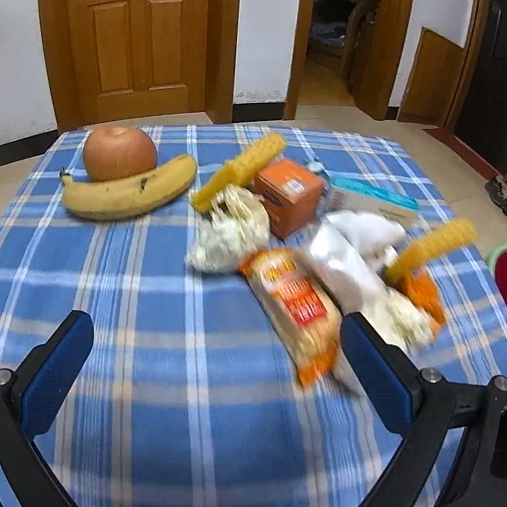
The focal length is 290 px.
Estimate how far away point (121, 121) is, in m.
1.628
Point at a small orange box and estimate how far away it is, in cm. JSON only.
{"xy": [289, 190], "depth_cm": 22.2}
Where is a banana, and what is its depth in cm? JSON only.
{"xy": [130, 196], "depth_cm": 24.5}
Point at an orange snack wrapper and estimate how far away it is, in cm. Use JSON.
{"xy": [305, 317], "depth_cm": 17.7}
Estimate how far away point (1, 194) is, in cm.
115.8
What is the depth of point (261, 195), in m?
0.242
